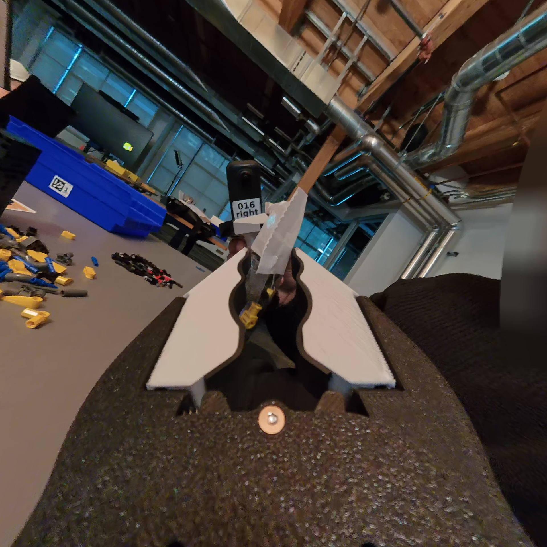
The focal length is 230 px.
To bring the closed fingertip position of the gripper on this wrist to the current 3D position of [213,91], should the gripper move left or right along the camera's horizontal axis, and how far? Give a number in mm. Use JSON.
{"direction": "left", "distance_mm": 1105}

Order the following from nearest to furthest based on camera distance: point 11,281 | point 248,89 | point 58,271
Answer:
point 11,281
point 58,271
point 248,89

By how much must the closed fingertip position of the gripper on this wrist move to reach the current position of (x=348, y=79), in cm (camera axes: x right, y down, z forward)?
(96.1, -248.2, 280.6)

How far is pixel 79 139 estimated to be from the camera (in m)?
4.858

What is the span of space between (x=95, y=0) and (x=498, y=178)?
6444mm

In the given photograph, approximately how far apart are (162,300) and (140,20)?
607.2 centimetres

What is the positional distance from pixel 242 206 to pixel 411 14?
123.84 inches

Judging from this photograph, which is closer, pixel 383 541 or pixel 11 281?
pixel 383 541

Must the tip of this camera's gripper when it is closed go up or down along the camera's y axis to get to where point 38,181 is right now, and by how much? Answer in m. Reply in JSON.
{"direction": "up", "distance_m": 0.184}

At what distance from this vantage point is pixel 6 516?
3.74 inches

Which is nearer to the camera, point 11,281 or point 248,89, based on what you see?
point 11,281

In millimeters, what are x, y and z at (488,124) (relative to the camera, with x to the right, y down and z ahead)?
(2275, -1578, 2429)

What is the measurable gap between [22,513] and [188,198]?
2.923 metres

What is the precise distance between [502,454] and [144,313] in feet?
1.276

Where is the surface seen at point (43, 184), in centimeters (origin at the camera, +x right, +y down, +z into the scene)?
(-50.1, -19.3, 50.0)

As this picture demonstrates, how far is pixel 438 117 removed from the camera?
108.66 inches

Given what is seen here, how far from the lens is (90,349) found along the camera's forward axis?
0.197 meters

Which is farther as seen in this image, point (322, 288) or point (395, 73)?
point (395, 73)

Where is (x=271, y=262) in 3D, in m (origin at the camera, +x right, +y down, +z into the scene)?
(-0.001, -0.006, 0.131)

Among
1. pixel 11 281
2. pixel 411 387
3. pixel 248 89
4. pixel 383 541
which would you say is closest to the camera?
pixel 383 541

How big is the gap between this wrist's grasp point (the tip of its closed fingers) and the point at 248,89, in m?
5.024

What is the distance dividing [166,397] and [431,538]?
59 millimetres

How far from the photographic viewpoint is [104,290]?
29.3 centimetres

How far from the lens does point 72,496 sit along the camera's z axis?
1.72 inches

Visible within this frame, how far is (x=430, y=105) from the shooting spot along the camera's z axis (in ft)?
8.763

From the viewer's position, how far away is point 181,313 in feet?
0.281

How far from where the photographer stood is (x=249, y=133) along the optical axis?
15.299ft
